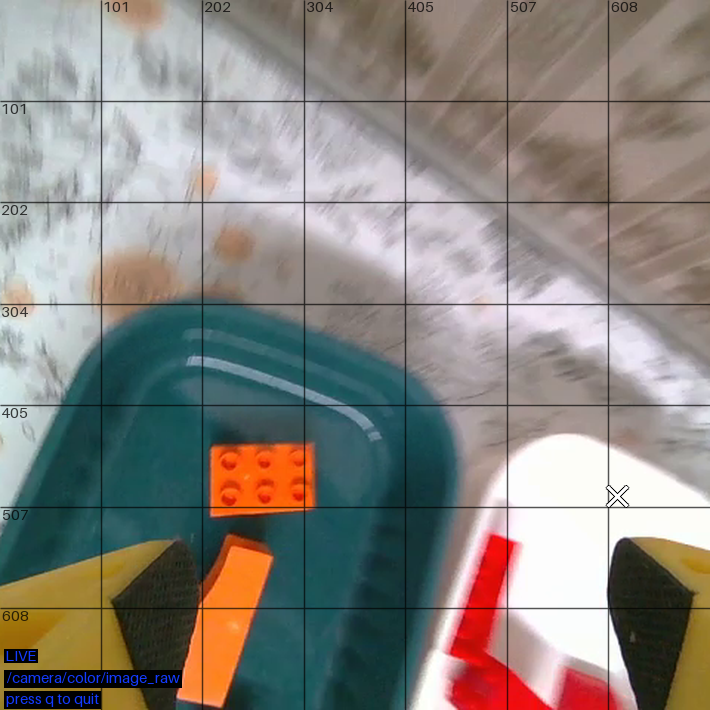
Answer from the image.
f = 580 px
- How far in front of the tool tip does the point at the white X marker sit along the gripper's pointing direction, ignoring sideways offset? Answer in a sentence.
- The axial distance from the jaws to the point at the white X marker is 19.8 cm.
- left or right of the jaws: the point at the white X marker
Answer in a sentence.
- Relative to the gripper, the point at the white X marker is on the right.
